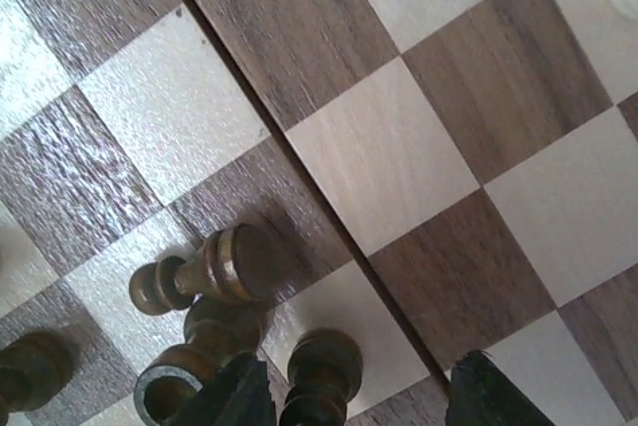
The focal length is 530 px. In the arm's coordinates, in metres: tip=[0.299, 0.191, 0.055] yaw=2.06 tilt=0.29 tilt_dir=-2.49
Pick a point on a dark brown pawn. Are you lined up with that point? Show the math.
Dark brown pawn: at (327, 364)
Going straight down, the gripper lands at: (361, 353)
Error right in the image ≈ -0.006 m
Error up in the image ≈ -0.001 m
Image right, in the arm's axes = (cos(yaw), sin(yaw)) = (cos(2.06), sin(2.06)) = (-0.470, 0.883)
Image up, in the arm's axes = (-sin(yaw), cos(yaw)) = (-0.883, -0.470)
Move = error right × image right + error up × image up = -0.006 × (-0.470, 0.883) + (-0.001) × (-0.883, -0.470) = (0.004, -0.005) m
New position = tip + move = (0.299, 0.191) + (0.004, -0.005) = (0.303, 0.186) m
Distance to move = √(0.004² + (-0.005)²) = 0.006 m
Lined up (within 0.02 m)? 0.006 < 0.02, so yes
